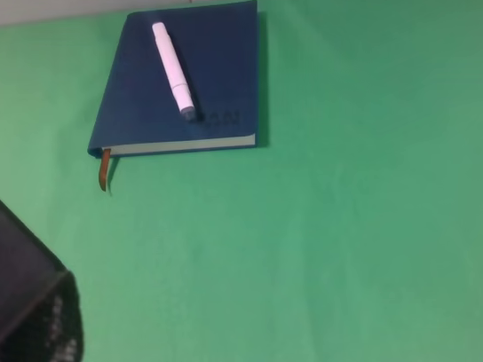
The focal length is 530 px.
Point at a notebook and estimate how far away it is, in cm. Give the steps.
Position in the image: (223, 61)
Edge pixels: (101, 102), (259, 86)
Size in the image = sqrt((259 - 101)**2 + (102 - 86)**2) = 159 px
Actual size ~ 15.9 cm
Distance from the camera = focal length * actual size / size in the image = 530 * 15.9 / 159 = 53.0 cm
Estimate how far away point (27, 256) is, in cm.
43.3
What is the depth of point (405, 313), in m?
0.372
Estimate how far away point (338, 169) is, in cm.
46.5
